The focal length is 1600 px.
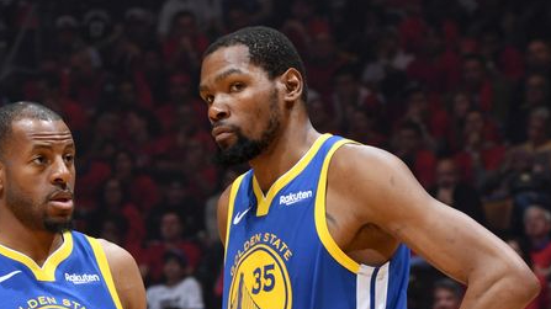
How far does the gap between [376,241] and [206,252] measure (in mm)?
8231

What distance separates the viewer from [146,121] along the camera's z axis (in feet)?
46.7

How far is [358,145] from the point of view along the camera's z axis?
14.2 ft

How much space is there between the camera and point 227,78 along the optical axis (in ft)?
14.4

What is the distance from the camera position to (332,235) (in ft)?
14.0

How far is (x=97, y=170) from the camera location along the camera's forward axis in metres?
13.8

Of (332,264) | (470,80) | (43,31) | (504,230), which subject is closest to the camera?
(332,264)

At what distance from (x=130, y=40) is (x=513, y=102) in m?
4.09

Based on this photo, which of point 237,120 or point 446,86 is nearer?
point 237,120

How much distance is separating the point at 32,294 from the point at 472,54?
956cm

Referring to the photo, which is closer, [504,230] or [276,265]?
[276,265]

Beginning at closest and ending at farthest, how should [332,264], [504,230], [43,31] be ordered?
[332,264] < [504,230] < [43,31]

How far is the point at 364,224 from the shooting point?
166 inches

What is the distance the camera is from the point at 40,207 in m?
4.68

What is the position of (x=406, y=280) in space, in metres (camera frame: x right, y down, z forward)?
(0.35, 0.34, 4.36)

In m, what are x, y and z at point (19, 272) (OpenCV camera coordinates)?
(-0.75, 0.35, 4.66)

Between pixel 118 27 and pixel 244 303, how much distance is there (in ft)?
37.6

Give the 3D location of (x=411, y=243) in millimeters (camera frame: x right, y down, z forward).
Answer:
(342, 224, 4070)

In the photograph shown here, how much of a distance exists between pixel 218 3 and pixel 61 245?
10.7 meters

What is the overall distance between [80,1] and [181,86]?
7.21 feet

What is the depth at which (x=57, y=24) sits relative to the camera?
1610cm

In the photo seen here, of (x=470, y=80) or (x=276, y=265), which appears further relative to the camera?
(x=470, y=80)

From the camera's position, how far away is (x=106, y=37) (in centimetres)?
1585
